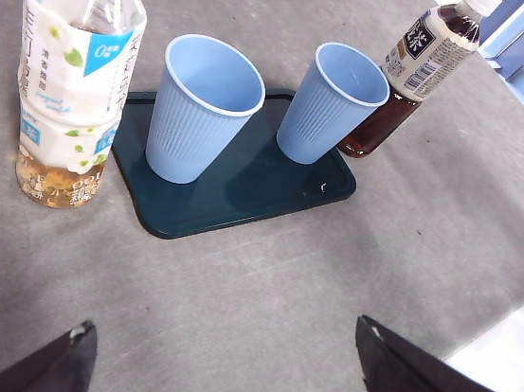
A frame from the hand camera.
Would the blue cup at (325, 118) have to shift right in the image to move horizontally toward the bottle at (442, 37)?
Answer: Yes
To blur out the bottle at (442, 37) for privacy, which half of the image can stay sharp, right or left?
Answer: Left
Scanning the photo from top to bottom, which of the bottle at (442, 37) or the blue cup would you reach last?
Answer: The blue cup
